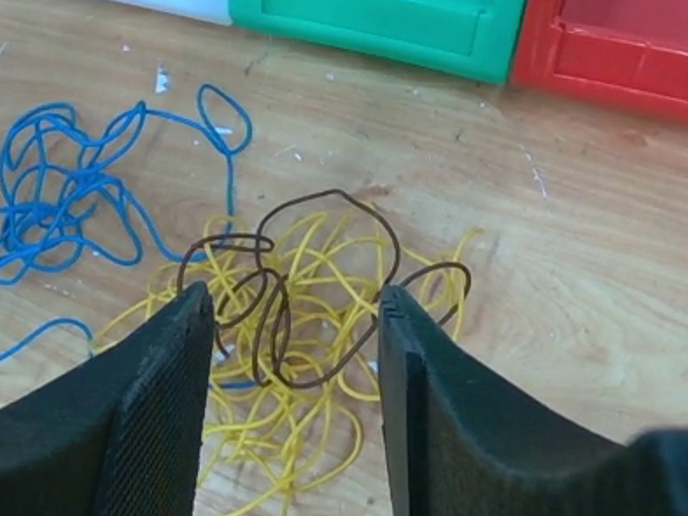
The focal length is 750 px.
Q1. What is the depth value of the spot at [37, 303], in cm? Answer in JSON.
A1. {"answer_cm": 33.3}

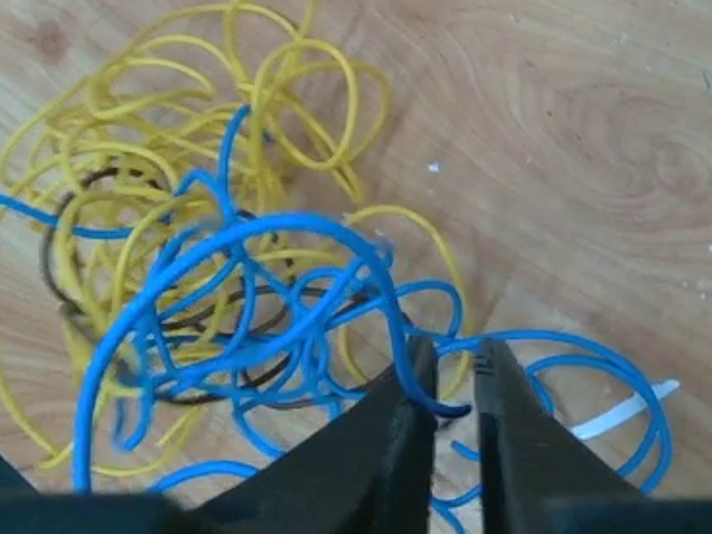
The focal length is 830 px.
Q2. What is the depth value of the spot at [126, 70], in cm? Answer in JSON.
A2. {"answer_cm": 25.9}

